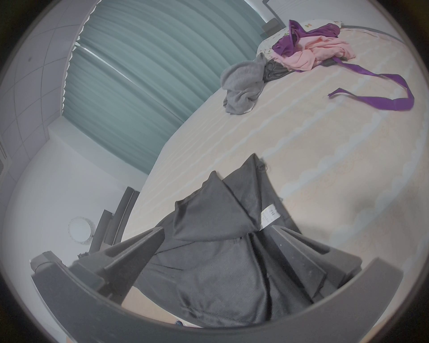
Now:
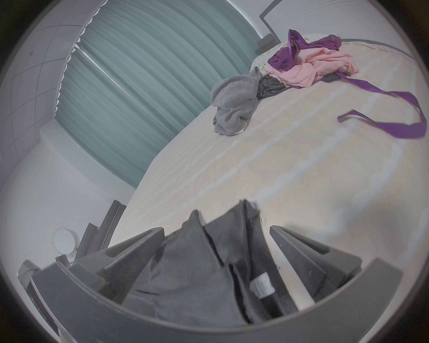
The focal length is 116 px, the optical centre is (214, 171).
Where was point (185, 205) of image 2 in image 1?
[204, 172]
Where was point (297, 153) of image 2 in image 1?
[294, 122]
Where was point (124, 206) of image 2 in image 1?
[137, 192]
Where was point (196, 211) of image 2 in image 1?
[214, 171]
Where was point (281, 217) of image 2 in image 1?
[281, 165]
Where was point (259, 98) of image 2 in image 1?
[264, 81]
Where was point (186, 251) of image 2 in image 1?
[207, 203]
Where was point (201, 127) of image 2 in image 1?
[212, 110]
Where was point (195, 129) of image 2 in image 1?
[206, 113]
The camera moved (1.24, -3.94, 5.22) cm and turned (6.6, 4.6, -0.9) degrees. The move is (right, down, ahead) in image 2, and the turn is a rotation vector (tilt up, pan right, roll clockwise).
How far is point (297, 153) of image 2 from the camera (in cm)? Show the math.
Match in image 1: (294, 122)
Lens distortion: too large to triangulate
Depth by eye ≈ 14.1 cm
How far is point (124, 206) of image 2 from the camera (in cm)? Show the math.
Match in image 1: (137, 192)
Lens distortion: too large to triangulate
Depth by eye ≈ 187.4 cm
